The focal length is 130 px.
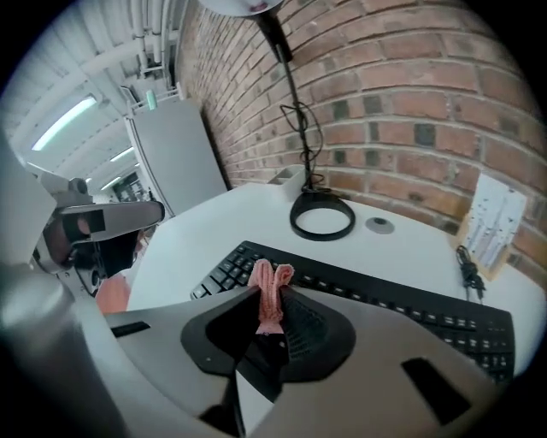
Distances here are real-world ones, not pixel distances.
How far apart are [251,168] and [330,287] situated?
27.82 inches

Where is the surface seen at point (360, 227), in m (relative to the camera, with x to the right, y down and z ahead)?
(0.175, 0.009, 0.227)

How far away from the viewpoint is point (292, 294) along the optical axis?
8.5 cm

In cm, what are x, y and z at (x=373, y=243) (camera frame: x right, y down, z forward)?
(17.2, 3.6, 18.5)

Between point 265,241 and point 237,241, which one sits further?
point 237,241

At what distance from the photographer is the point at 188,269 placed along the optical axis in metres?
0.241

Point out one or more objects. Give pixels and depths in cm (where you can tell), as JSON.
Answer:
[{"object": "keys", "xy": [385, 299]}, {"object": "cloth", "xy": [270, 294], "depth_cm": 9.7}]

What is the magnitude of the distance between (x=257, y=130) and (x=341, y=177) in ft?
1.342

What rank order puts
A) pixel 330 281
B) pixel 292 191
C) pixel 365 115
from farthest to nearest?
pixel 292 191, pixel 365 115, pixel 330 281

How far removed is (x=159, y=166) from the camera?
2.295 ft

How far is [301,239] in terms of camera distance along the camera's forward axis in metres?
0.241

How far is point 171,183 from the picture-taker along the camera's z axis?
789 mm

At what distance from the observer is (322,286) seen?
0.428 ft

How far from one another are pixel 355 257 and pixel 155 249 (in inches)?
22.05

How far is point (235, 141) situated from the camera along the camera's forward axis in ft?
2.251

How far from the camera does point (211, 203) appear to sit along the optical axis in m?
0.619

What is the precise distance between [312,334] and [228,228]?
1.056ft

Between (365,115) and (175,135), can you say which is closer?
(365,115)
